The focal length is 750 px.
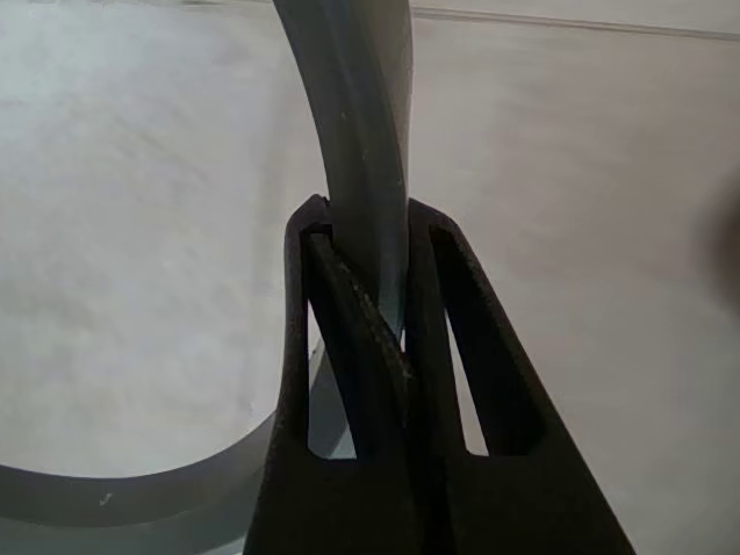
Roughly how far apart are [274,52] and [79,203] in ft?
0.324

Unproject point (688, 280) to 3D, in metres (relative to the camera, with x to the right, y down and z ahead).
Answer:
(0.170, 0.001, 0.411)

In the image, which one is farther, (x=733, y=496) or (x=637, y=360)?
(x=733, y=496)

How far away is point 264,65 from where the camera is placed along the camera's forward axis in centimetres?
26.5

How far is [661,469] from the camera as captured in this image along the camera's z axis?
1.879 feet

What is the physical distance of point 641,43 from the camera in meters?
0.295

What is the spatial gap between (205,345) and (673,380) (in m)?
0.297

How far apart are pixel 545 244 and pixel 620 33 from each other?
0.357 ft

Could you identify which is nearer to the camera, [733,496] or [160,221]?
[160,221]

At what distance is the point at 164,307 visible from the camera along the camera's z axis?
1.111 ft

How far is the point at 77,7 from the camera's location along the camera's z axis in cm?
23.4

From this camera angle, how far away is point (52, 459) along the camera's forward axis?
401mm

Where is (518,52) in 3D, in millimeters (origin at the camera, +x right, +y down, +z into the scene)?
(56, -85, 285)

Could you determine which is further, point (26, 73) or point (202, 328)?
point (202, 328)

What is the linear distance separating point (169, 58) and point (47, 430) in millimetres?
225

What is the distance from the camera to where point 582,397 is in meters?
0.473

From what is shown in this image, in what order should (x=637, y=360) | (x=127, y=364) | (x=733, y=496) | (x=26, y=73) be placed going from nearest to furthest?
(x=26, y=73) → (x=127, y=364) → (x=637, y=360) → (x=733, y=496)

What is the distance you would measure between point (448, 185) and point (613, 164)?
0.250 feet

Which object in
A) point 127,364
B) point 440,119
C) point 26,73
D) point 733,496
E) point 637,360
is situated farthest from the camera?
point 733,496

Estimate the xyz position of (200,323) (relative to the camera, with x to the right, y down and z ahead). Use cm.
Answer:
(-8.0, 2.1, 35.1)

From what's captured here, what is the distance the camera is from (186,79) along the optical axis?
0.856ft

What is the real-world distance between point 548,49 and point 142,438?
0.286 m

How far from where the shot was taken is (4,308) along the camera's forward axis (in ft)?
1.045
